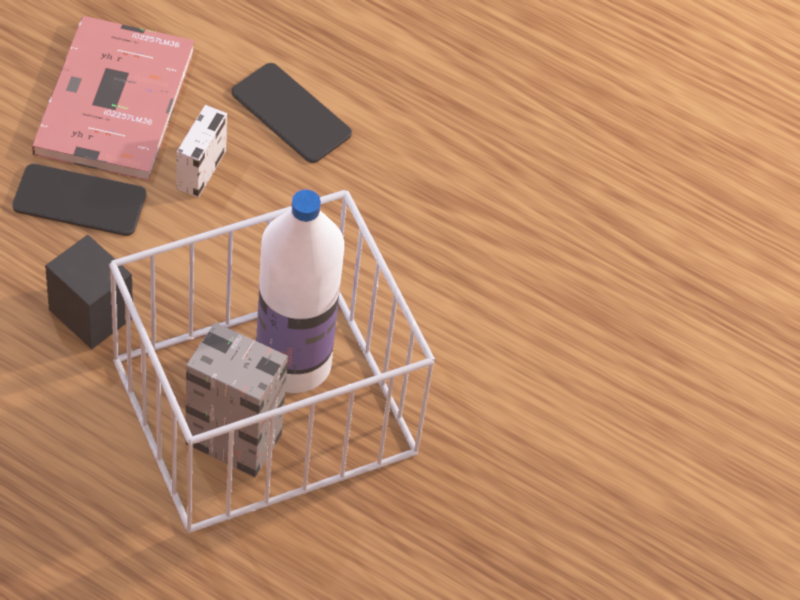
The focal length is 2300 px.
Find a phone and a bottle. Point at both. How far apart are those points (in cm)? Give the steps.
Phone: at (79, 199), depth ≈ 273.6 cm
Bottle: at (300, 290), depth ≈ 244.7 cm
Gap across the image ≈ 29.6 cm
Depth gap = 273.6 − 244.7 = 28.9 cm
Total distance = √(gap across the image² + depth gap²) = √(29.6² + 28.9²) = 41.4 cm
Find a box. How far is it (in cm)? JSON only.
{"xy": [234, 395], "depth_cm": 243.5}
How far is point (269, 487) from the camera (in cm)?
250.4
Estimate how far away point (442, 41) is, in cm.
292.7
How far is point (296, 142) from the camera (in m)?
2.809
